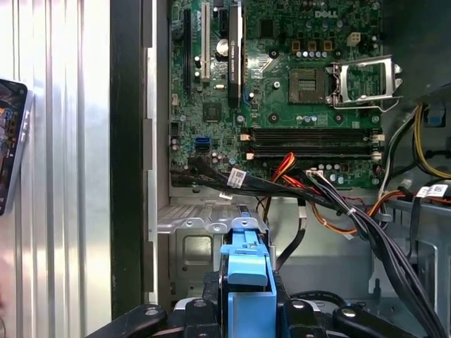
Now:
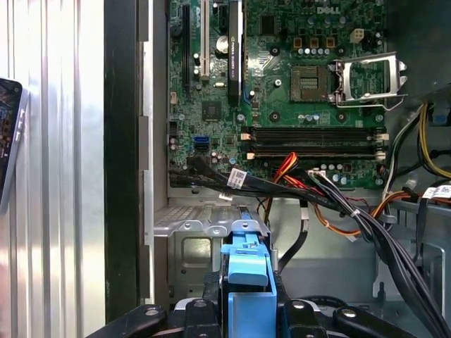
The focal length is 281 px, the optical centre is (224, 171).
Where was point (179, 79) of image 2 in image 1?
[180, 82]
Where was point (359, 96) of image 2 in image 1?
[355, 97]
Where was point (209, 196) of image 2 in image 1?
[210, 195]
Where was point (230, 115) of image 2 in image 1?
[230, 116]
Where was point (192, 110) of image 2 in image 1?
[193, 111]
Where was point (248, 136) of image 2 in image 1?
[247, 137]
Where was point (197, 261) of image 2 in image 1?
[198, 259]
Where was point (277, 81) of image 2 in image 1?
[276, 83]
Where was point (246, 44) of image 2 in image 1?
[245, 47]
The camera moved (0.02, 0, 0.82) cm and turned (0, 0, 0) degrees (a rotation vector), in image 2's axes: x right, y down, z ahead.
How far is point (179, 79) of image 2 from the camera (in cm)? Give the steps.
In image 1: (180, 82)
Lens distortion: small
Corrected for the turn = (180, 82) rotated by (0, 0, 0) degrees = (180, 82)
Shift in y = 82 - 79 = 3 px, too small to triangulate
Depth: about 31.4 cm
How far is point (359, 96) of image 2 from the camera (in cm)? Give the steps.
In image 1: (355, 97)
Lens distortion: small
Corrected for the turn = (355, 97) rotated by (0, 0, 0) degrees = (355, 97)
Shift in x = 355 - 359 = -4 px, too small to triangulate
Depth: about 31.2 cm
